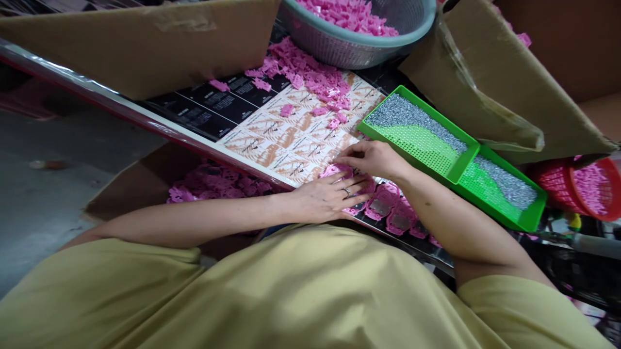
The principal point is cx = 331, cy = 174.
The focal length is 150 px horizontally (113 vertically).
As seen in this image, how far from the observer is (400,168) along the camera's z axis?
0.208 m

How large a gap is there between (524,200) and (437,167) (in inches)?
10.88

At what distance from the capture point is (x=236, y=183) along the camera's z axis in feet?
2.005

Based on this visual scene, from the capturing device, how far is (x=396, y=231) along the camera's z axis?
0.283 meters

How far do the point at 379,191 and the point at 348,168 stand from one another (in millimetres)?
82

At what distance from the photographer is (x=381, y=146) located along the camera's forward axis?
0.222m

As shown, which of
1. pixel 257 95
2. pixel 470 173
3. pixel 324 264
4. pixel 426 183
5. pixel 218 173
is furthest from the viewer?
pixel 218 173

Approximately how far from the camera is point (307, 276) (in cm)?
15.5

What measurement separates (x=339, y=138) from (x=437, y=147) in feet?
0.730

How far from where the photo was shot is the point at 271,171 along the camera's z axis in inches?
9.83

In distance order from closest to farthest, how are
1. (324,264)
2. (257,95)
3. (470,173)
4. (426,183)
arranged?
(324,264), (426,183), (257,95), (470,173)

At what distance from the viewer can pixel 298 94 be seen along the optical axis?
0.283 meters

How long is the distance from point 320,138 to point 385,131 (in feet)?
0.432

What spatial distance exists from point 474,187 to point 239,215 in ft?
1.530

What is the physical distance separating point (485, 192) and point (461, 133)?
7.52 inches

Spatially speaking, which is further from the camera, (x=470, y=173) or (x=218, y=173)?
(x=218, y=173)

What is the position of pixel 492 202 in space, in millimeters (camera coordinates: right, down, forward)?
(378, 88, 362)

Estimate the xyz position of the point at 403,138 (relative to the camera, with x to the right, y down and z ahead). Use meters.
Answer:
(0.149, -0.095, 0.316)

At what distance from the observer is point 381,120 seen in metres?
0.302

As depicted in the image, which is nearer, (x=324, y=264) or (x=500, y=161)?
(x=324, y=264)

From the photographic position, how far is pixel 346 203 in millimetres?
241

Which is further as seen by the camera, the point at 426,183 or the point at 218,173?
the point at 218,173

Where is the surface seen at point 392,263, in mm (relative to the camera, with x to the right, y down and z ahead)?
(77, 149, 195)
